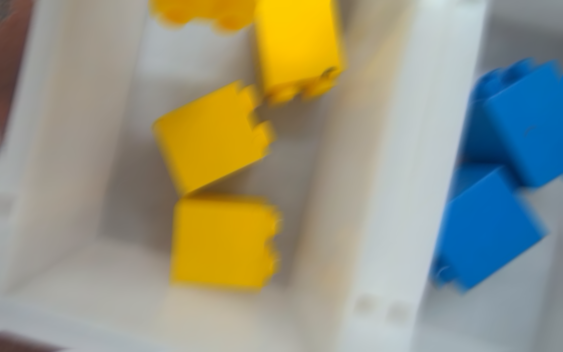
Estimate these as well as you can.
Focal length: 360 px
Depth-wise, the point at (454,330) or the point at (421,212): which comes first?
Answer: the point at (421,212)
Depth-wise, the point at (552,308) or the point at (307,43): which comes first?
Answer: the point at (307,43)
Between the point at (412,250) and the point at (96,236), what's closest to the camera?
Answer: the point at (412,250)
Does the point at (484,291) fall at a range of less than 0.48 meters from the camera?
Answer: yes
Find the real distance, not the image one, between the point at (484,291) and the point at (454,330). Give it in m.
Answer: 0.023 meters
